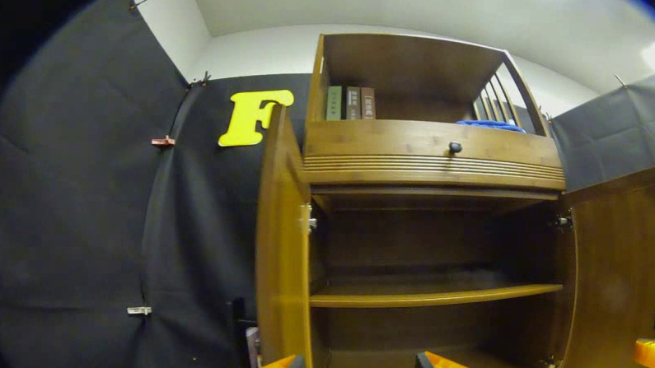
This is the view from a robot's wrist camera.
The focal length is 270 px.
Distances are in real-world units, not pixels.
The distance of pixel (249, 48) from pixel (158, 227) is about 123 centimeters.
In camera coordinates, pixel (282, 144) has a depth of 21 centimeters.
The camera is separated from pixel (269, 58) by 130 centimeters.
The distance between the lens and pixel (236, 305) is 80 centimeters.
